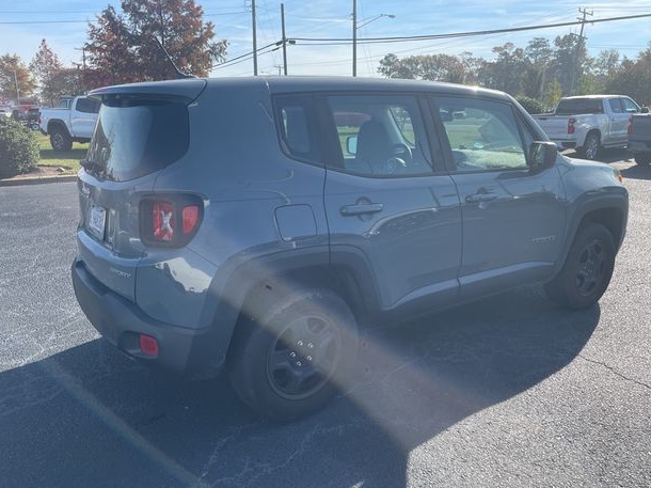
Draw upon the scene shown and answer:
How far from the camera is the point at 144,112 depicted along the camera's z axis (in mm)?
3029

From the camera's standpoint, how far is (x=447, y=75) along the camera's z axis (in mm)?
67814

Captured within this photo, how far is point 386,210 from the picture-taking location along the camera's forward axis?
3348mm

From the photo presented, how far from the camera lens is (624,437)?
311 cm

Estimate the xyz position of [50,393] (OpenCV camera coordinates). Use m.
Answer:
(-1.71, 0.93, 3.59)

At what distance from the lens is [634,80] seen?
123ft

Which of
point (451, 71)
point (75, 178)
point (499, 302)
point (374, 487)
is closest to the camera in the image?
point (374, 487)

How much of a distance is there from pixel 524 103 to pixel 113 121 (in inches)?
1220

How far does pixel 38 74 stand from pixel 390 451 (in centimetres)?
7802

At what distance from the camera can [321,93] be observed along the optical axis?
3.29m

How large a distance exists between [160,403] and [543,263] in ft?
9.70

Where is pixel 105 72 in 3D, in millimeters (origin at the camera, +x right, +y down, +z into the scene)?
(-8894, -6935, 23369)

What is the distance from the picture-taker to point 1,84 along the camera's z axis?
263 feet

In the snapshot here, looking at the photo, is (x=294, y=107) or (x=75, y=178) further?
(x=75, y=178)

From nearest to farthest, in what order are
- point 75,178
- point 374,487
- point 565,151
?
point 374,487 → point 75,178 → point 565,151

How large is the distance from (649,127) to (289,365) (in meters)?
14.3

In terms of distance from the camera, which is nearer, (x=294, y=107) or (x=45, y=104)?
(x=294, y=107)

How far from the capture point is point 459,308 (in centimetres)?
504

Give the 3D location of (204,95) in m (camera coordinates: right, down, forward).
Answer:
(-0.62, -0.76, 2.95)

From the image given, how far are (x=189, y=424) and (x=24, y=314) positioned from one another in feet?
7.74

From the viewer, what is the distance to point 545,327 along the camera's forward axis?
4.61m

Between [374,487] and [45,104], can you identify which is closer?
[374,487]

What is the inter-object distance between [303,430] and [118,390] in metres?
1.25
